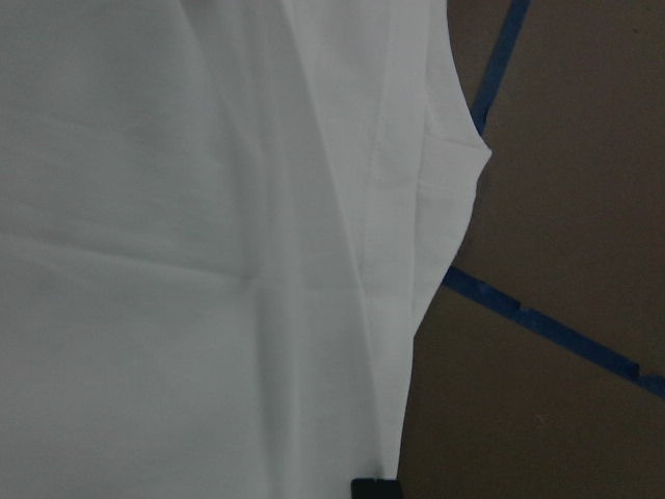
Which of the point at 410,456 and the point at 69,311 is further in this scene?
the point at 410,456

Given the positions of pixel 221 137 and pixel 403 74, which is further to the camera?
pixel 403 74

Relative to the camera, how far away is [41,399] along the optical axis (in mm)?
152

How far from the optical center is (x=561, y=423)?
0.217 m

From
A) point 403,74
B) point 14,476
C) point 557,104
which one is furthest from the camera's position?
point 557,104

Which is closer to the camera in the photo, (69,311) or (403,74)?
(69,311)

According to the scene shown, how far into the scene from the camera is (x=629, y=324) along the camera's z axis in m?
0.238

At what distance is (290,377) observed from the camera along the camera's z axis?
171mm

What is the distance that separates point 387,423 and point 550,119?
0.171 metres

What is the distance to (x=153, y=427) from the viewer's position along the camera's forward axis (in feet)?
0.526

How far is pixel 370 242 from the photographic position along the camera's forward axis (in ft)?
0.637

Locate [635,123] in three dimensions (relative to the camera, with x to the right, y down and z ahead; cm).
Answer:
(16.4, -6.8, 26.0)

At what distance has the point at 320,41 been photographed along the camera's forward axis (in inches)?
8.07

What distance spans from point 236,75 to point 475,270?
130 mm

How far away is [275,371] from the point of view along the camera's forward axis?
172 mm

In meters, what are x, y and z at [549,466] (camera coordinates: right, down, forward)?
(0.095, 0.096, 0.212)

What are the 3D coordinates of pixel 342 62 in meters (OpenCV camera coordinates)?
(0.004, -0.080, 0.206)

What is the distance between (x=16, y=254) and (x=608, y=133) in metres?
0.274

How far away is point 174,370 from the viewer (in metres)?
0.166

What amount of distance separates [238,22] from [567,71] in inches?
6.74

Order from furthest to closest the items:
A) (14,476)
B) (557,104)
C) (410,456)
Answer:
(557,104) > (410,456) > (14,476)

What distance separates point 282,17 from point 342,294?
11.8cm

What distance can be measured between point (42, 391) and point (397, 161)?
15.5 cm
